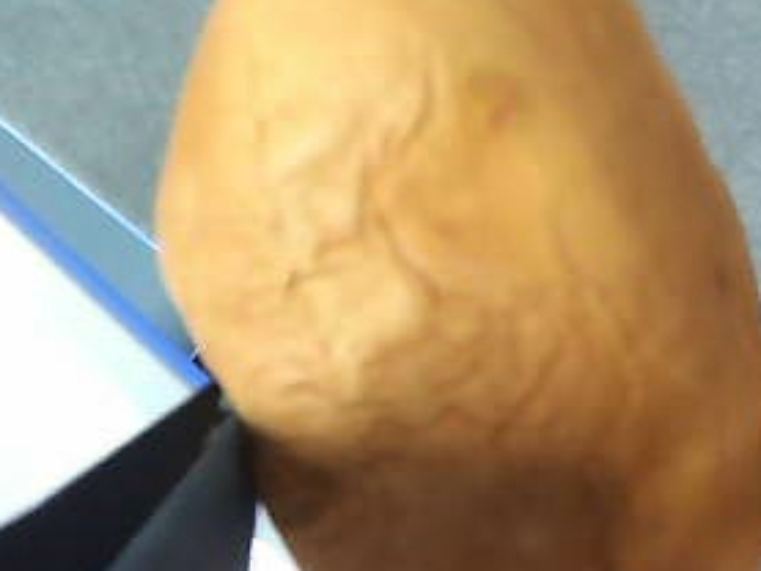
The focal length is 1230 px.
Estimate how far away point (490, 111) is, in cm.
10.3
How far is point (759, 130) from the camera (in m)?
0.37
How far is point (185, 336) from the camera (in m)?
0.40
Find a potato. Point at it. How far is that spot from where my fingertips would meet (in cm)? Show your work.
Where the fingertips would meet: at (537, 399), depth ≈ 13.4 cm
Potato: at (457, 273), depth ≈ 10.3 cm
Forward = object depth − fingertip depth = 10.3 − 13.4 = -3.1 cm
Right of the fingertips ≈ -0.7 cm
Down from the fingertips ≈ -1.7 cm
Straight-line distance = √(forward² + right² + down²) = √((-3.1)² + (-0.7)² + (-1.7)²) = 3.6 cm
